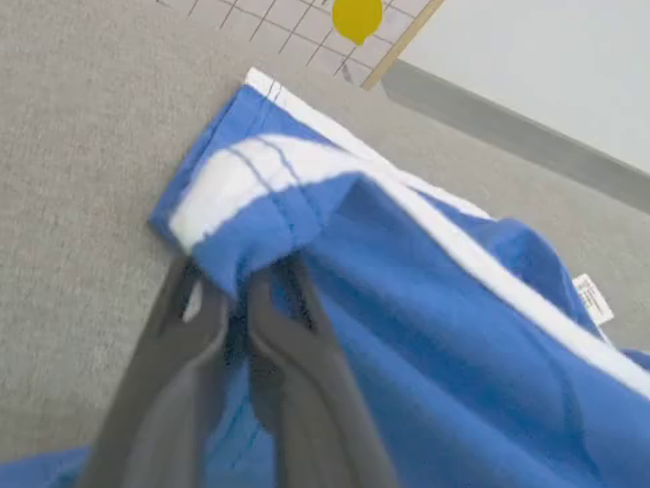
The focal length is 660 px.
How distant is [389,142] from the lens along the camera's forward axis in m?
0.41

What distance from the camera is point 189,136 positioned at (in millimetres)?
303

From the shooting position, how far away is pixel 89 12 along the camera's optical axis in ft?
1.08

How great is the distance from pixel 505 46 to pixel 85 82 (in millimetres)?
1088

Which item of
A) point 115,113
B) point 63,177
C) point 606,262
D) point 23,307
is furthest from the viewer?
point 606,262

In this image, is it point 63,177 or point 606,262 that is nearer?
point 63,177

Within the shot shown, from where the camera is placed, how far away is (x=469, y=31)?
120.4 cm

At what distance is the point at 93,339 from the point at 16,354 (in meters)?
0.03

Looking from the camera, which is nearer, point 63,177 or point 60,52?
point 63,177

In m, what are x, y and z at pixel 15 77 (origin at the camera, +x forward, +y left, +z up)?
(0.262, 0.132, 0.072)

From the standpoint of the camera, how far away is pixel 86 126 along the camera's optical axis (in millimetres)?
268

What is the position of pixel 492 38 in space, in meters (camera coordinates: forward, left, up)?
(1.221, -0.296, 0.372)

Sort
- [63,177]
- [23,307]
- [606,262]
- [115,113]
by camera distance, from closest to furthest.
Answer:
[23,307], [63,177], [115,113], [606,262]

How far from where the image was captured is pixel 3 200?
22.2 centimetres

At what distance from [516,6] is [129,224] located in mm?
1087

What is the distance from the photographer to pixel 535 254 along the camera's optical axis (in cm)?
33.7

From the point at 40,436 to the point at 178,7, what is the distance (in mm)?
802

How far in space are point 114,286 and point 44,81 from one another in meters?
0.11

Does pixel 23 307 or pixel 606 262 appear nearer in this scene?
pixel 23 307

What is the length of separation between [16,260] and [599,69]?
4.290 ft

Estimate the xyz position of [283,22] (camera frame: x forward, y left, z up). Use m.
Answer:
(0.928, 0.059, 0.319)

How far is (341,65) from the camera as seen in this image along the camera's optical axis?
99.1 cm

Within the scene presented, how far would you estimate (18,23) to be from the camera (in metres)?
0.29
